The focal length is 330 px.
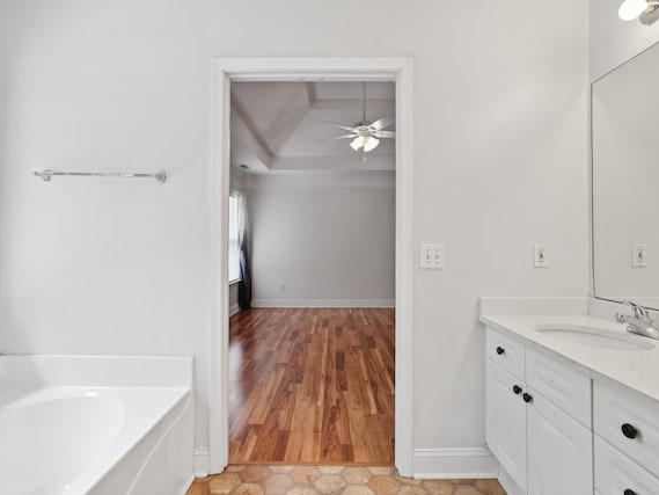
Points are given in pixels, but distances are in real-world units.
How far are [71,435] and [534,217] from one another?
8.04 feet

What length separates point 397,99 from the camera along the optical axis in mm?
1706

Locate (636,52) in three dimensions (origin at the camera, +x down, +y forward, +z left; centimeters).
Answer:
(-85, 144, -133)

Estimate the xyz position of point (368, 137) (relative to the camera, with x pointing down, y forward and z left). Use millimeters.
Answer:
(-1228, 3707, -440)

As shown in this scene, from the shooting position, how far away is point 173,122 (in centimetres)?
170

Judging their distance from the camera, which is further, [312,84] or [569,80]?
[312,84]

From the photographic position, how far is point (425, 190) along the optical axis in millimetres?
1691

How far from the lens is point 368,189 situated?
20.7ft

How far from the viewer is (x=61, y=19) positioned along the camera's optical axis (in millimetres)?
1703

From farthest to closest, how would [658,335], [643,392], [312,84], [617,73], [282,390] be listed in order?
[312,84] → [282,390] → [617,73] → [658,335] → [643,392]

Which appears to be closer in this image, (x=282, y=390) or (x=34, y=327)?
(x=34, y=327)

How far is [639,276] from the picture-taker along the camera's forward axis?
4.67 ft

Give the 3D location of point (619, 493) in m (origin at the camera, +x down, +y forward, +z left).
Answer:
(0.69, 0.92, -0.81)

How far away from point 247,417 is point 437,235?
1.73 meters

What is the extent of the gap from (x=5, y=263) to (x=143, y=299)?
0.72 meters

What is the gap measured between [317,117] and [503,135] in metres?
3.51

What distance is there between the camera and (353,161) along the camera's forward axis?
5.66 meters

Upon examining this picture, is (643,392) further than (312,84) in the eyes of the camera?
No

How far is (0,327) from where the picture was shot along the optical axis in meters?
1.71

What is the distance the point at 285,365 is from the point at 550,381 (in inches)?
98.6

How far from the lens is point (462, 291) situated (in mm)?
1697

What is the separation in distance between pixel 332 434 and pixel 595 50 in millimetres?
2509

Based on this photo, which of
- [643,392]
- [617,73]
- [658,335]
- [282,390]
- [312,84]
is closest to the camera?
[643,392]
